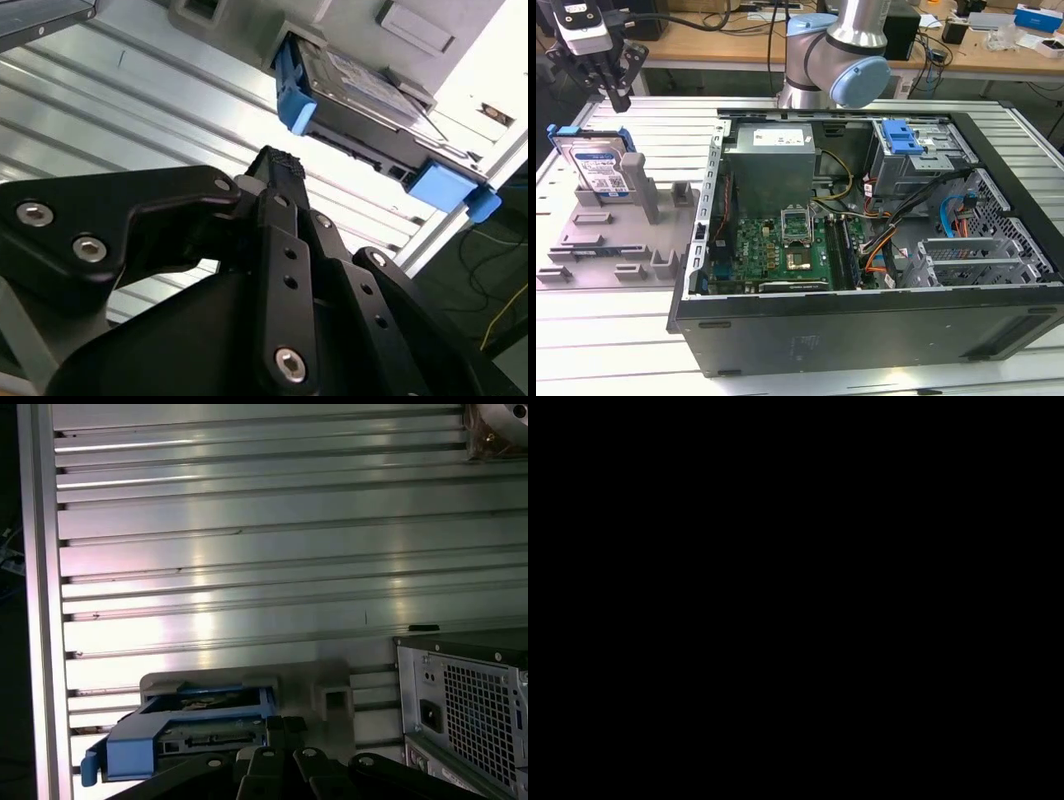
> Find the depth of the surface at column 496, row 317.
Roughly 1603 mm from the viewpoint.
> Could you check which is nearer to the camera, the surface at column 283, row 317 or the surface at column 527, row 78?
The surface at column 283, row 317 is nearer.
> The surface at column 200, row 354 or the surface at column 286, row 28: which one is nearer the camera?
That's the surface at column 200, row 354.
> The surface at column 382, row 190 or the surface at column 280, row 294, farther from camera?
Farther: the surface at column 382, row 190
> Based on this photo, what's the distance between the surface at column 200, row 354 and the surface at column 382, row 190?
I'd say 340 mm.
